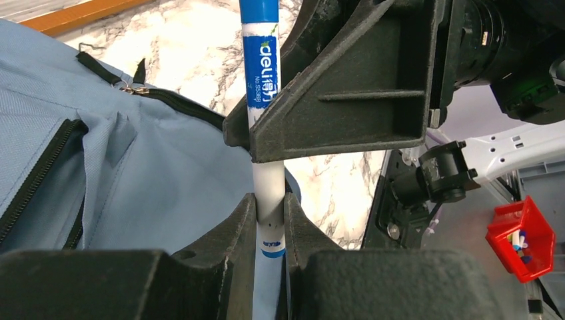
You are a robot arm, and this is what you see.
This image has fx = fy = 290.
Which one is farther, camera-wise: point (124, 154) or point (329, 179)? Reply in plain English. Point (329, 179) is deeper.
Compare point (365, 233) with point (385, 180): which one is closer to the camera? Reply in plain English. Point (365, 233), by the look of it.
Could you estimate how far point (111, 28) is from the camera? Reply in plain English. 35.9 centimeters or so.
From where this photo was taken, how far away is point (109, 198)? Reply in plain English. Roughly 22.7 centimeters from the viewpoint.
